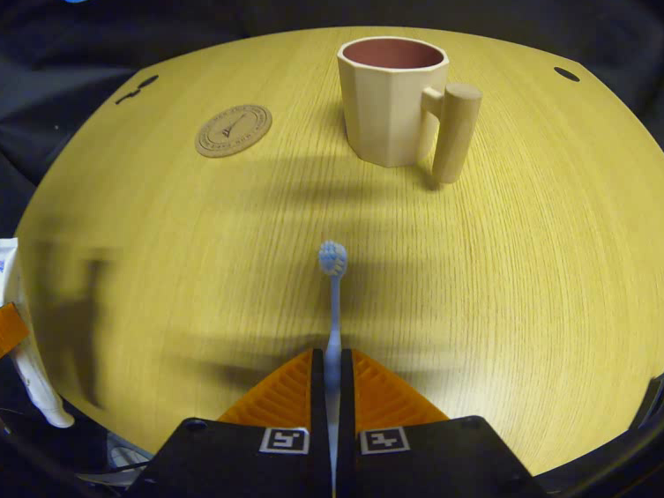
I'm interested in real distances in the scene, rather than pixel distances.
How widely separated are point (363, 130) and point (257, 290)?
0.152 m

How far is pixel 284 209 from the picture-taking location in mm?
215

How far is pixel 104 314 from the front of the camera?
0.195 m

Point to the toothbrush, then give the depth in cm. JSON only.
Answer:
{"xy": [333, 295], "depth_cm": 16.4}

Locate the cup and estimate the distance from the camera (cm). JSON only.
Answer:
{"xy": [391, 115], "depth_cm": 16.8}

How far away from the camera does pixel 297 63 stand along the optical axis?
31.9cm

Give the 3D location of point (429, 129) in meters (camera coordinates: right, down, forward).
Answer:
(0.073, -0.099, 0.183)

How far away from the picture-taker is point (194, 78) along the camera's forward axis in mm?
355

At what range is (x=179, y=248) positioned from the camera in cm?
21.3

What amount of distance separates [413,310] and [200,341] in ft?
0.483

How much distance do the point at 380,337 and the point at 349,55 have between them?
8.75 inches

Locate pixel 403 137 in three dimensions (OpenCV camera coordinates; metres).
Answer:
(0.052, -0.091, 0.186)

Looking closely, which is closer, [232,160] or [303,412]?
[303,412]

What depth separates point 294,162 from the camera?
0.768 feet

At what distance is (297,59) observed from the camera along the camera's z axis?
1.066 ft

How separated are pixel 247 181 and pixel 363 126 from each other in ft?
0.368

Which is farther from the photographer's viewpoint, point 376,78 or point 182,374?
point 182,374

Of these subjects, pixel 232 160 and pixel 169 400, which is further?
pixel 232 160

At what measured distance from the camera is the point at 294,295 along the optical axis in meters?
0.185
